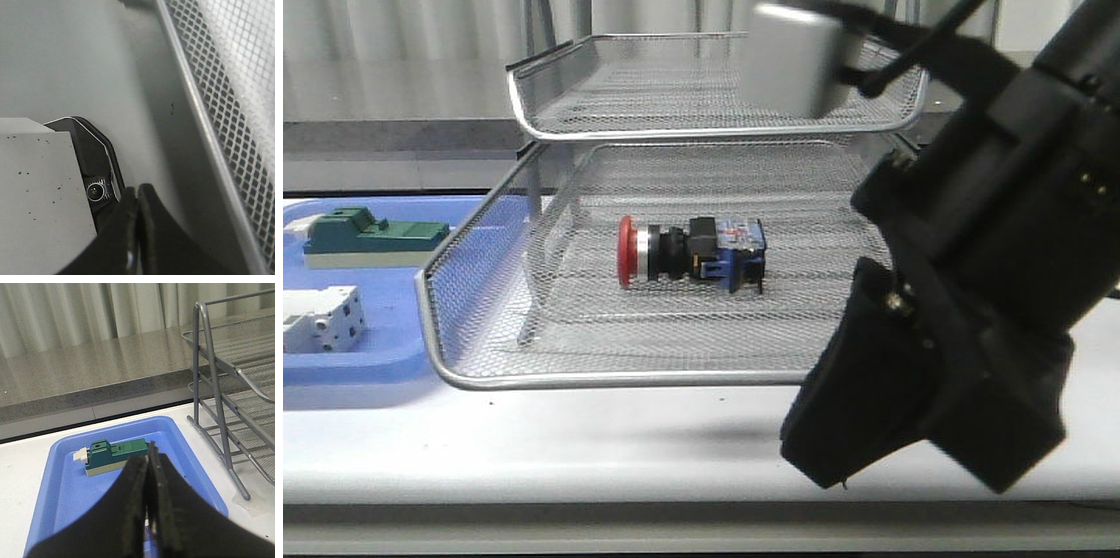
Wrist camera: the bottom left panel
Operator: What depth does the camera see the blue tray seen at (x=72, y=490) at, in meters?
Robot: 0.504
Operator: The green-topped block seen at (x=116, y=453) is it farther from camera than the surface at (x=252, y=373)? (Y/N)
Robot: Y.
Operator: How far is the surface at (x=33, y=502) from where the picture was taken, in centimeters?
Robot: 49.7
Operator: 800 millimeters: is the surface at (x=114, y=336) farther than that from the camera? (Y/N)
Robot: Y.
